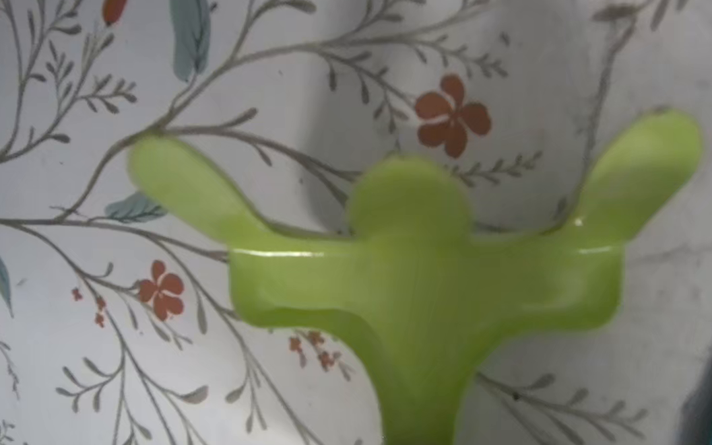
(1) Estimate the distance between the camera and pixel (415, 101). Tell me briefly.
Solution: Approximately 94mm.
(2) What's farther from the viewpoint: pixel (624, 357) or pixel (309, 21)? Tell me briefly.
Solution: Pixel (309, 21), by depth.
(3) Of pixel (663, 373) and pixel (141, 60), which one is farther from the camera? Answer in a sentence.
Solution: That's pixel (141, 60).
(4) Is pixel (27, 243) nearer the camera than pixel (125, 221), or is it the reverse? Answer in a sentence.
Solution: The closer one is pixel (125, 221).
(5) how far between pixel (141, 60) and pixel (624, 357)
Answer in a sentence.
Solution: That's roughly 130mm.
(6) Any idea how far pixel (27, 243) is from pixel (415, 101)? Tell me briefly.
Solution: About 132mm apart.
